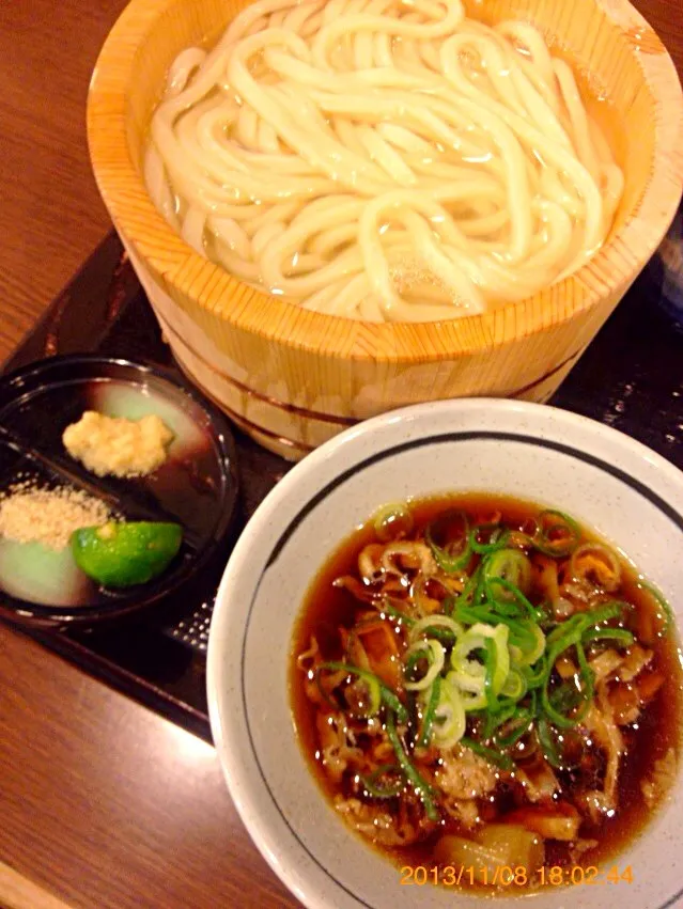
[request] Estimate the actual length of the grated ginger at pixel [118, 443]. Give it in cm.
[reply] About 3.3 cm.
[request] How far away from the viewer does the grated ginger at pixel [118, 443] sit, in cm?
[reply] 37.8 cm.
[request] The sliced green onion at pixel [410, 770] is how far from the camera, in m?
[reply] Depth: 0.338 m.
